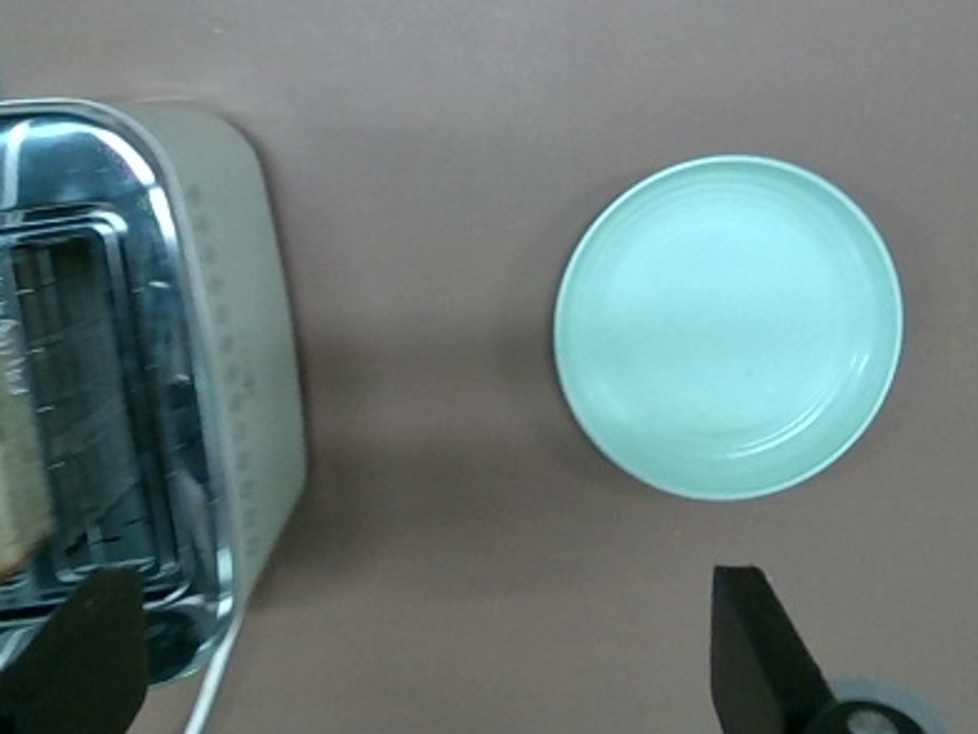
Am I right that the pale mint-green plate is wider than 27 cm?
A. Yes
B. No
B. No
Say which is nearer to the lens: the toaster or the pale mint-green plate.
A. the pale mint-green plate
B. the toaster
B. the toaster
